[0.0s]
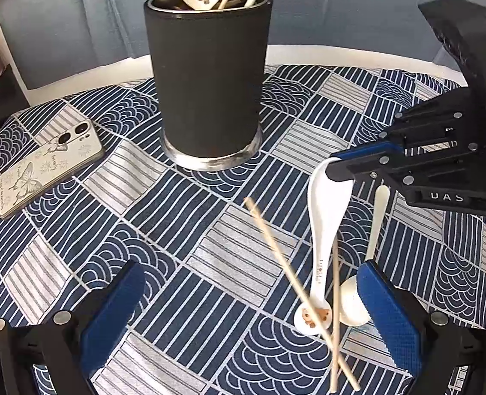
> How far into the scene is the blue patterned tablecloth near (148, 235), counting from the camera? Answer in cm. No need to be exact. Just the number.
22
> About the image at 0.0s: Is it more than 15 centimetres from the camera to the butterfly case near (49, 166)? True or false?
True.
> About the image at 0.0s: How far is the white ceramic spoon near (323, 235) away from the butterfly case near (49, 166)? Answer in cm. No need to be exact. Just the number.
30
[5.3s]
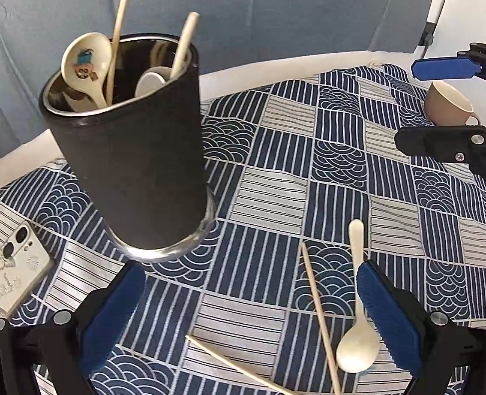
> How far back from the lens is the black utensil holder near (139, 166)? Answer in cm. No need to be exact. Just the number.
14
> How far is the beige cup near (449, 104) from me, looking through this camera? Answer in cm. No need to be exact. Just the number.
33
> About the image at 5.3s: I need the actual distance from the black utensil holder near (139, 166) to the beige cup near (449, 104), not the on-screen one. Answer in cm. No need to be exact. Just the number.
47
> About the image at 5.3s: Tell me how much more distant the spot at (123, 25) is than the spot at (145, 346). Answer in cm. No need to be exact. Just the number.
8
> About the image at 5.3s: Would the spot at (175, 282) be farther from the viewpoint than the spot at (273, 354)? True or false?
True.
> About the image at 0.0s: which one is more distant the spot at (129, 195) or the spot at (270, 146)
spot at (270, 146)
